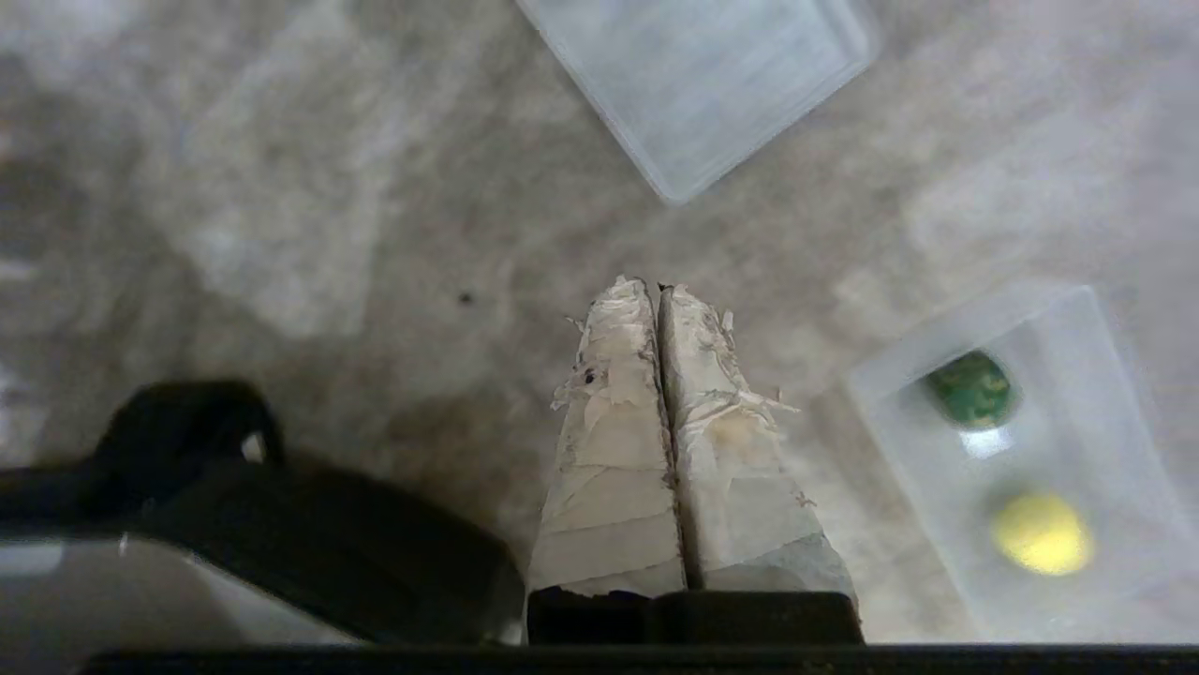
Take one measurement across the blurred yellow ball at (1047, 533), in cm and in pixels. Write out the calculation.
True size ≈ 6.5 cm
Edge pixels: (1018, 563), (1072, 508)
Size in the image = sqrt((1072 - 1018)^2 + (563 - 508)^2) = 77 px
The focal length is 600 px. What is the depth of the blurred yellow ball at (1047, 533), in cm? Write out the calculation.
Distance = focal length * true size / size in the image = 600 * 6.5 / 77 = 50.6 cm
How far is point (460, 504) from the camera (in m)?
0.539
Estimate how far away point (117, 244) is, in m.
0.489
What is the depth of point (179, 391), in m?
0.496
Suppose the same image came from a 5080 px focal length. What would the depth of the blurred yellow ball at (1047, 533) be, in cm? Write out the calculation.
Distance = focal length * true size / size in the image = 5080 * 6.5 / 77 = 428.8 cm
